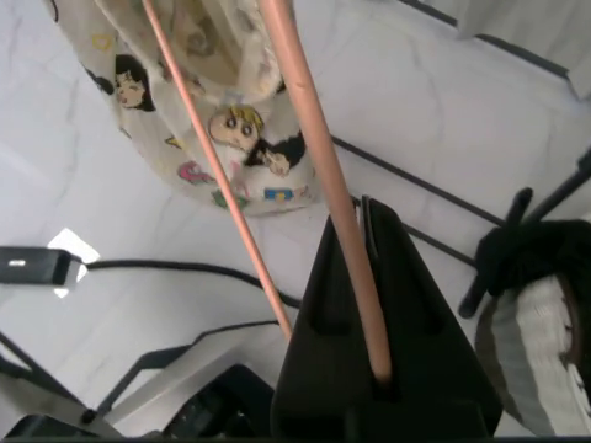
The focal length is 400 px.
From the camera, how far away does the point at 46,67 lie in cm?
140.8

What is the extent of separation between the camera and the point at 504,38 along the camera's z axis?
48.21 inches

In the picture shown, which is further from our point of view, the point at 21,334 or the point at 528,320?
the point at 21,334

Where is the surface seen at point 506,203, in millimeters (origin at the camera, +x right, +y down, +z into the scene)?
(591, -50, 1074)

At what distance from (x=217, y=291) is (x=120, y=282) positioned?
0.879 ft

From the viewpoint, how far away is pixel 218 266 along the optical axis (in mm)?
1090

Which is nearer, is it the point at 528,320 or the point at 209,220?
the point at 528,320

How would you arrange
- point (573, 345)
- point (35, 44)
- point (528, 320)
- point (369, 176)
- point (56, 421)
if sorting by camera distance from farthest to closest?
1. point (35, 44)
2. point (369, 176)
3. point (528, 320)
4. point (573, 345)
5. point (56, 421)

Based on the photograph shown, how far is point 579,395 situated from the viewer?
50.8cm

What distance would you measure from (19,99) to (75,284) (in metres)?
0.701

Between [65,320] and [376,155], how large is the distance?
958 millimetres

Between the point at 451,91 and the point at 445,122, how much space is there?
0.116 metres

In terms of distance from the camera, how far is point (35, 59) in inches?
56.07

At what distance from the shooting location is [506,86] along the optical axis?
1.202 metres

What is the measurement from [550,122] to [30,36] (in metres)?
1.770

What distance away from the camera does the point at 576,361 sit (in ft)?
1.670

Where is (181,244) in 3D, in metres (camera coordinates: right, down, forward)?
(-0.312, 0.063, 1.127)

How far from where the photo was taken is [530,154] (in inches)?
44.00

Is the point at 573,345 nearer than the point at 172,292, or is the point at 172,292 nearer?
the point at 573,345

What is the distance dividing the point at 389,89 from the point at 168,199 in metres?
0.758

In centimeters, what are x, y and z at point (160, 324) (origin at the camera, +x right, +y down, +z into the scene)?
(-34.6, 26.6, 105.5)

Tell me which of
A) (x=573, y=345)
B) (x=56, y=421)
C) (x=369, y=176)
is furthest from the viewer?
(x=369, y=176)

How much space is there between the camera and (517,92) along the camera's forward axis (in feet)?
3.906
